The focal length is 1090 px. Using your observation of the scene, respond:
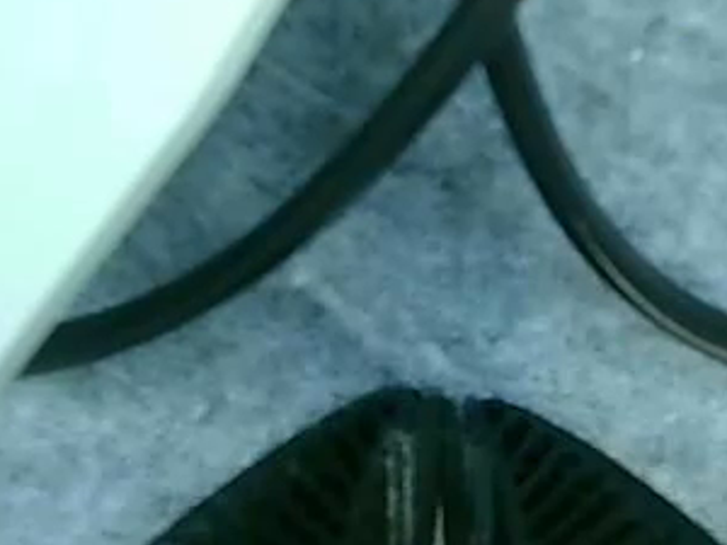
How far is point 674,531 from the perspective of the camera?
99mm

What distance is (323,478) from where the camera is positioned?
11.0 cm

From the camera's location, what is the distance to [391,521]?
0.113 meters

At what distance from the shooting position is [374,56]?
117 millimetres

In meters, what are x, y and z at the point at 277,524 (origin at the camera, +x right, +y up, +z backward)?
(-0.008, -0.023, -0.104)

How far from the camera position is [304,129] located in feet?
0.402

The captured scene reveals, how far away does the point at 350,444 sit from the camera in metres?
0.113

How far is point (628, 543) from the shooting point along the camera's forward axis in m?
0.098

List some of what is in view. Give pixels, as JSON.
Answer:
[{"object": "white outlet block", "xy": [18, 54]}]

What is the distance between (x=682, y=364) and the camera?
0.122 m

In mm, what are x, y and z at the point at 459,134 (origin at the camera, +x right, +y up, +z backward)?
(10, 15, -114)
